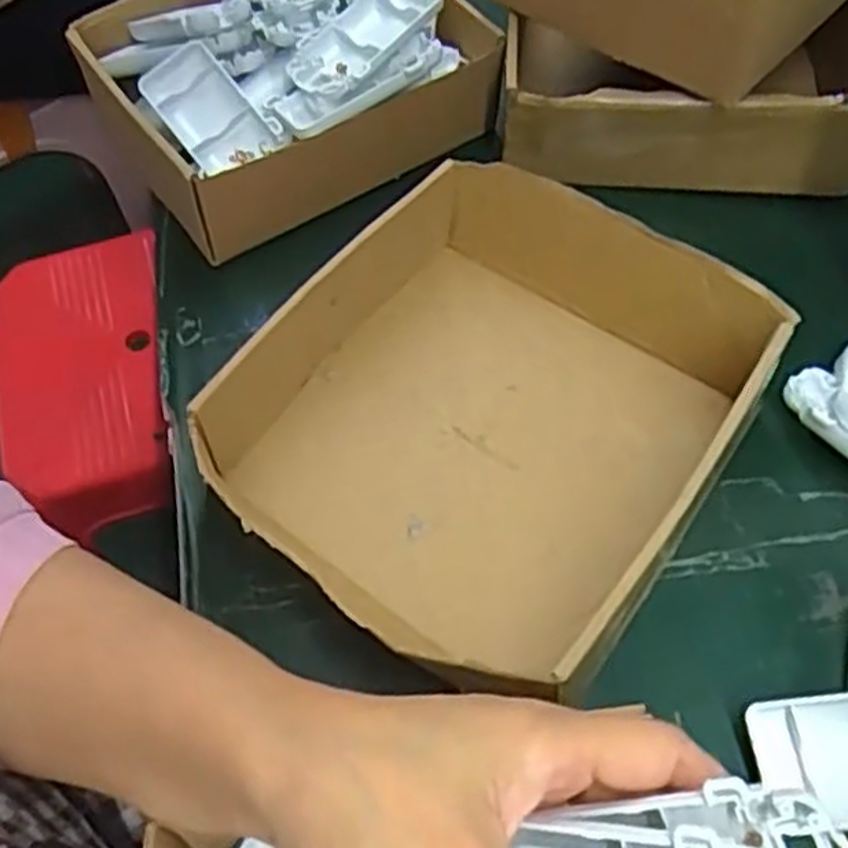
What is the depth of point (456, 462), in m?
0.38
